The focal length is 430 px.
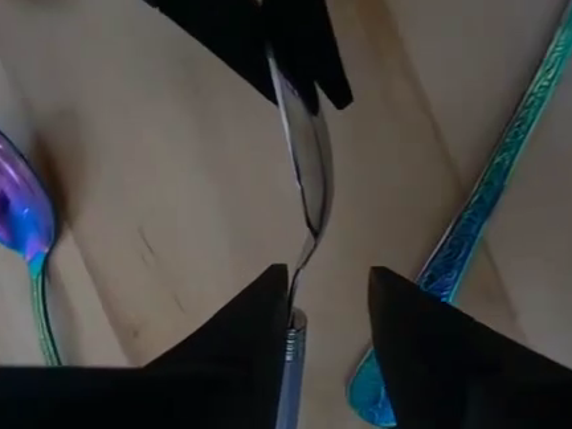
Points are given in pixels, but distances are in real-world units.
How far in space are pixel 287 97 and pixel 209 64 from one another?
2.60 inches

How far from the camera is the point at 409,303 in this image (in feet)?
0.27

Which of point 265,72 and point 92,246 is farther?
point 92,246

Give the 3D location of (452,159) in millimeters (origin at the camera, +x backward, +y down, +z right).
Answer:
(-124, -16, 49)

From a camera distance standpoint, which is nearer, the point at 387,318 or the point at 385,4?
the point at 387,318

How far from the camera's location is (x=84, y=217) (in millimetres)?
166

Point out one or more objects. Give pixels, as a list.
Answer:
- lilac handle [290, 372]
- silver spoon [309, 172]

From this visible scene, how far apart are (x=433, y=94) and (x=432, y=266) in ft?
0.17

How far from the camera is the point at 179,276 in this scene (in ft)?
0.51

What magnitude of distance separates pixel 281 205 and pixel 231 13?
73 millimetres

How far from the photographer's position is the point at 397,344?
0.09 m

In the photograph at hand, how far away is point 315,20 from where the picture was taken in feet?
0.26

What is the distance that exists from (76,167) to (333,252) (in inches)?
4.04

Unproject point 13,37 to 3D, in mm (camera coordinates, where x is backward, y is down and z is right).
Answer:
(-165, -68, -104)

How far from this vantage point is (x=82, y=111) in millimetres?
160

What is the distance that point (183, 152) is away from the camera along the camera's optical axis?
0.492 feet

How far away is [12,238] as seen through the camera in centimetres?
16.4

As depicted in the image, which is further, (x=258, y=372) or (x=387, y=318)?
(x=387, y=318)
